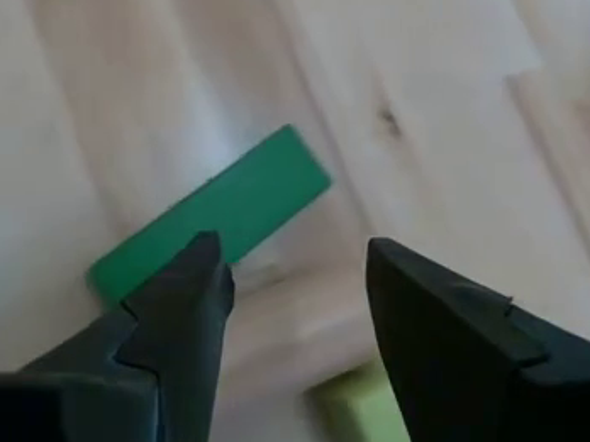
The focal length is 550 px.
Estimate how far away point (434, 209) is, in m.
0.192
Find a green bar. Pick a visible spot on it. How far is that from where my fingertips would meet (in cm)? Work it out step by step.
Where the fingertips would meet: pixel (305, 257), depth ≈ 10.9 cm
Green bar: pixel (212, 214), depth ≈ 16.2 cm
Ahead = object depth − fingertip depth = 16.2 − 10.9 = 5.3 cm
Right of the fingertips ≈ -2.2 cm
Down from the fingertips ≈ -0.4 cm
Distance = √(ahead² + right² + down²) = √(5.3² + (-2.2)² + (-0.4)²) = 5.8 cm
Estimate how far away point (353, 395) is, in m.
0.148
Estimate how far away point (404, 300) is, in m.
0.086
